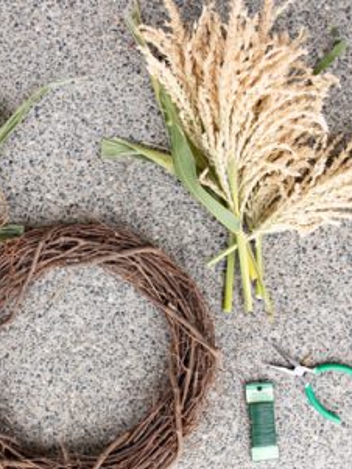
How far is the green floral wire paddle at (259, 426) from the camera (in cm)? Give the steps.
Edges: (258, 380), (265, 460)
Real size ≈ 17.8 cm
Apparent size = √((265 - 258)² + (460 - 380)²) = 80 px
Focal length ≈ 660 px
Depth = focal length × real size / apparent size = 660 × 17.8 / 80 = 146.8 cm
